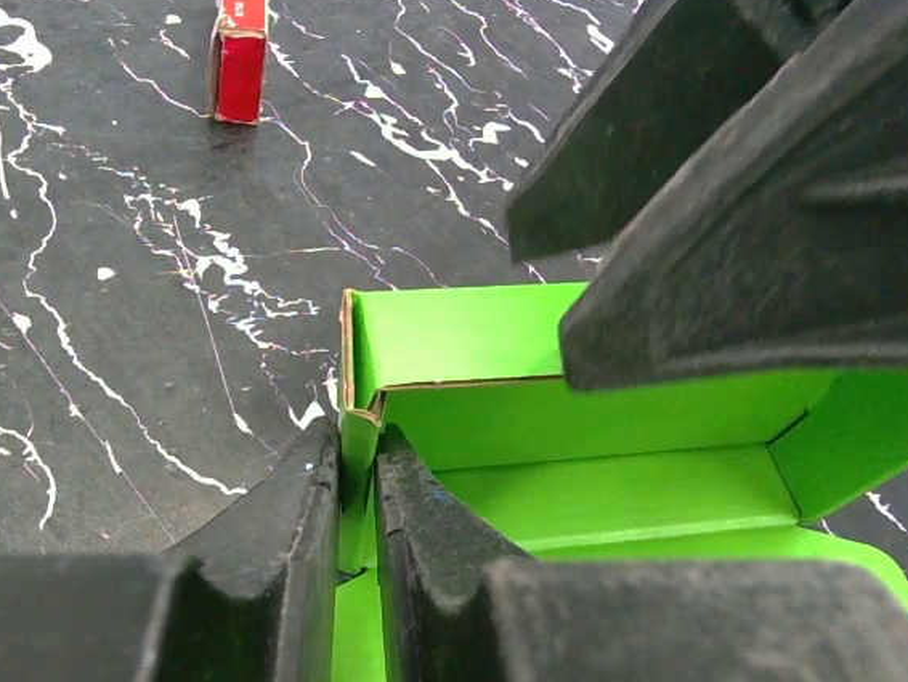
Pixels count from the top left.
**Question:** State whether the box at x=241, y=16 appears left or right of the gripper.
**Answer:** left

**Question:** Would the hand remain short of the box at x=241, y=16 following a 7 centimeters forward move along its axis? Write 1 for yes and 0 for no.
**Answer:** 1

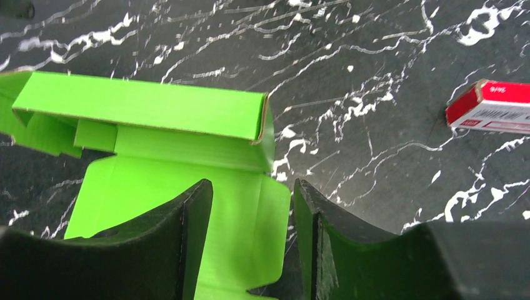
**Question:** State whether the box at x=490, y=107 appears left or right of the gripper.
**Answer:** right

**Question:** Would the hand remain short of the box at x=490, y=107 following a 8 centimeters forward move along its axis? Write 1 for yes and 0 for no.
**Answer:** 0

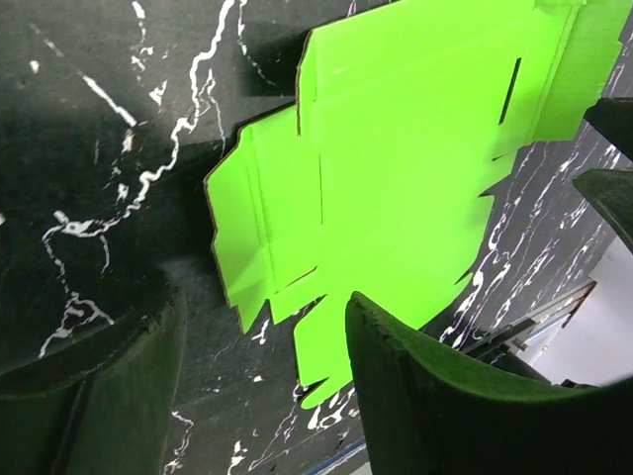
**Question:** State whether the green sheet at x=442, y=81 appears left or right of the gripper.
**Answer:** right

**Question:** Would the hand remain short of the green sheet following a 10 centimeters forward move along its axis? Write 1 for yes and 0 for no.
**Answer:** 0

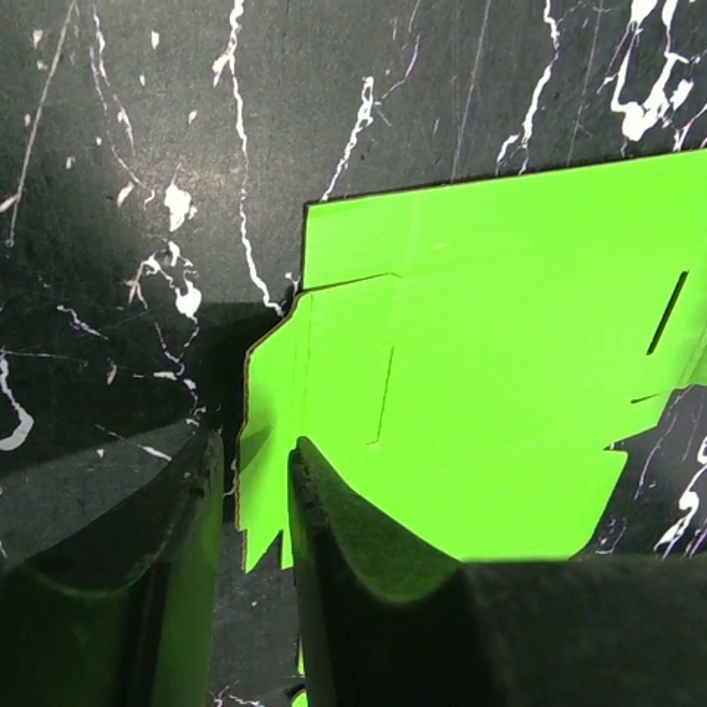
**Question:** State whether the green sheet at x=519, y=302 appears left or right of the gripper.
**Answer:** right

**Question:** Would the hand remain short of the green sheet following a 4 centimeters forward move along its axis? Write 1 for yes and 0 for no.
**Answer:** 1

